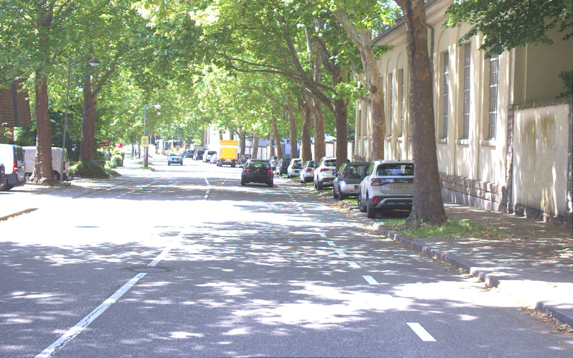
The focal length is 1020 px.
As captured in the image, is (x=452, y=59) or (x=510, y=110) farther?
(x=452, y=59)

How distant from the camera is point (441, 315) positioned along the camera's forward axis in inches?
399

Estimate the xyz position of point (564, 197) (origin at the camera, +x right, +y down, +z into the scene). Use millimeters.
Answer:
(6392, 490, 23337)

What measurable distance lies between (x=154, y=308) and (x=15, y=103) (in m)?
48.6

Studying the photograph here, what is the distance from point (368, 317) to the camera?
9937 millimetres

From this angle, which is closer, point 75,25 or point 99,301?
point 99,301

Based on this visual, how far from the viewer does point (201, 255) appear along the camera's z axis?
1594cm

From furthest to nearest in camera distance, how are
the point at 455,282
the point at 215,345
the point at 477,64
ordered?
the point at 477,64
the point at 455,282
the point at 215,345

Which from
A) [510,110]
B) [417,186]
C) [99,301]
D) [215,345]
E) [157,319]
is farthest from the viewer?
[510,110]

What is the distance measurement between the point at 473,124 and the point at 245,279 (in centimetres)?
2359

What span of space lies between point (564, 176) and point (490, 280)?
11.1 m

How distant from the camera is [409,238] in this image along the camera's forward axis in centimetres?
1940

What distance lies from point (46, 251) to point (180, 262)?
2760 mm

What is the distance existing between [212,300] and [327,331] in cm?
220

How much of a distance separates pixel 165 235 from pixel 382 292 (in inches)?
337

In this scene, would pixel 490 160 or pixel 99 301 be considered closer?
pixel 99 301

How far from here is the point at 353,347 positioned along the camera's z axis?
8382 millimetres

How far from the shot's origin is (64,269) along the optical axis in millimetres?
13735

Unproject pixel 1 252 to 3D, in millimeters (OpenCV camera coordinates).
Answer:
(-4439, 1205, 16031)

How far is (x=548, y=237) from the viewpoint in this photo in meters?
19.1

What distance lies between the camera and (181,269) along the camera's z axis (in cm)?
1406

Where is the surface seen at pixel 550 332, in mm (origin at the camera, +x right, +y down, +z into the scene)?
(2420, 1423, 9310)

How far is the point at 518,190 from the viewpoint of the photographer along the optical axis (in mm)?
27837
